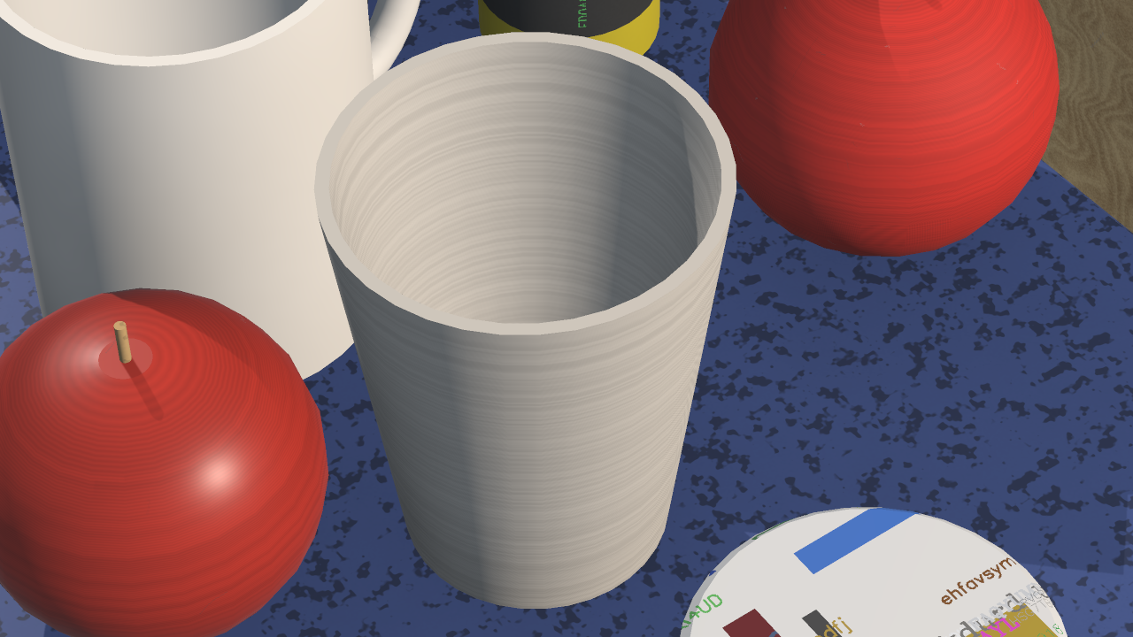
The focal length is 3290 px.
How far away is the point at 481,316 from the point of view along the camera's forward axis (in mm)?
737

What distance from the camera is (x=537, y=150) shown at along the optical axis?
70.8cm

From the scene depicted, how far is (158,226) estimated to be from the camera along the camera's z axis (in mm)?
718

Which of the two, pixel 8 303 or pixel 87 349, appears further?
pixel 8 303

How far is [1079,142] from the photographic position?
40.99 inches

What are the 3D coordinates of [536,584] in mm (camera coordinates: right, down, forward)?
(-6, 58, 713)

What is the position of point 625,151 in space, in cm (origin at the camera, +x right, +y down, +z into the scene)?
(1.3, -3.6, 70.1)

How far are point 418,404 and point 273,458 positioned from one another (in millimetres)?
34

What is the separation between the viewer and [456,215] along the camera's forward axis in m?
0.715

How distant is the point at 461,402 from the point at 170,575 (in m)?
0.071

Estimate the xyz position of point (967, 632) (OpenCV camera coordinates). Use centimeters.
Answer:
(7.3, 5.7, 59.5)

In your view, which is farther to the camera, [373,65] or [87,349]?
[373,65]

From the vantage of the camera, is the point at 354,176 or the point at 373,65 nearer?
the point at 354,176

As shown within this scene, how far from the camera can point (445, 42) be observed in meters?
0.843

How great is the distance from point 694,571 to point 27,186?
6.77 inches

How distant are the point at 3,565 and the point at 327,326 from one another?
11.2 centimetres

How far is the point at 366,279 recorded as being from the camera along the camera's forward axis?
645 millimetres

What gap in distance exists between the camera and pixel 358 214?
27.01 inches

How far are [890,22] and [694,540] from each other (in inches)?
4.89

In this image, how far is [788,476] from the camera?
746 mm

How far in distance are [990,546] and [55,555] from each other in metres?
0.193
